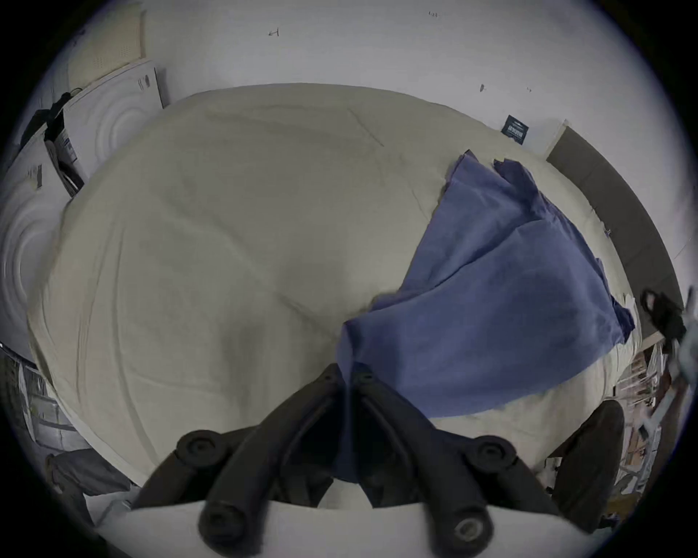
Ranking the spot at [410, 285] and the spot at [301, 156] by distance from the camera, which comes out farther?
the spot at [301, 156]

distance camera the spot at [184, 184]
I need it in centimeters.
around 18.1 centimeters

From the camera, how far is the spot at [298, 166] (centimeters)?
around 20.8 centimeters

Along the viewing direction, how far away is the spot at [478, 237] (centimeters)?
around 18.9 centimeters

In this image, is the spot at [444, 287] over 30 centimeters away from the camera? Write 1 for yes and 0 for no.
0

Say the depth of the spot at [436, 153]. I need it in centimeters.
around 28.2 centimeters

